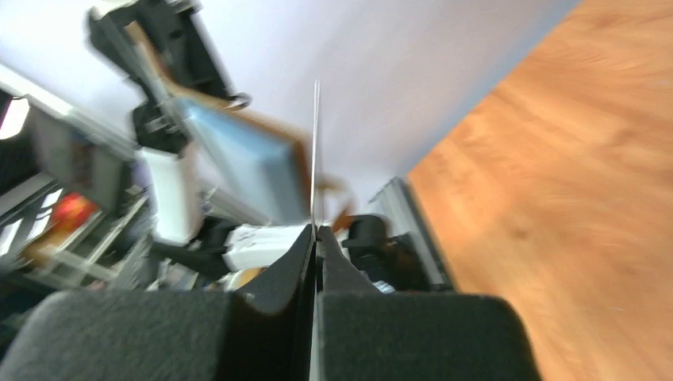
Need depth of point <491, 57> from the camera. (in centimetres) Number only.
70.2
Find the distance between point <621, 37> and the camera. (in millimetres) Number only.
499
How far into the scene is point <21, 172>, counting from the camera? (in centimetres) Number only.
394.0
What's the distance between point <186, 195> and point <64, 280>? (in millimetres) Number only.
4438
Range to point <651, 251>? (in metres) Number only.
0.327
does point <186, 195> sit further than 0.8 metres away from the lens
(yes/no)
no
